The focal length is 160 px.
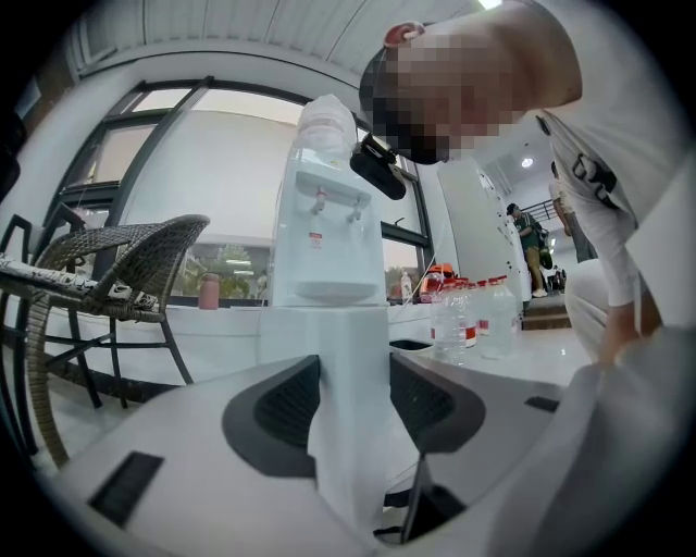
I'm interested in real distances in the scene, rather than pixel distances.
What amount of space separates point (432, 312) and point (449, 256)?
0.814 metres

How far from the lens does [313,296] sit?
33.6 centimetres

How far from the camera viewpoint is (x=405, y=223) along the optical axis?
5.199ft

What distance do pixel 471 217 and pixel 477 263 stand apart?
43.2 cm

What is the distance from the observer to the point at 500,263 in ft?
3.405

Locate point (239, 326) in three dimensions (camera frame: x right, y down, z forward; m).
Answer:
(-0.398, 0.178, 0.508)

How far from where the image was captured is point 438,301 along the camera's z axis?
850 millimetres

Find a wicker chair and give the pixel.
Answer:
(119, 261)

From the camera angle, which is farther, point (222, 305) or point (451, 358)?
point (451, 358)

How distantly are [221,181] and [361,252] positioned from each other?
1.122m

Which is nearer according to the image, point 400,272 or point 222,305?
point 222,305

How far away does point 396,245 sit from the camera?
155.5cm

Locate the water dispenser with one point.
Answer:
(325,217)

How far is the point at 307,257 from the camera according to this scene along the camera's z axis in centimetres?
38.1

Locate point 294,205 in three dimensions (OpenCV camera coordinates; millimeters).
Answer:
(-138, -175, 368)

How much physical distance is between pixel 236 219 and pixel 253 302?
545mm

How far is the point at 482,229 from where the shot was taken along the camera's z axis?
116.3 cm

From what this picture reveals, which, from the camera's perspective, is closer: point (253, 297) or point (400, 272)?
point (253, 297)

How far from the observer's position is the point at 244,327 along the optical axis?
0.514 m
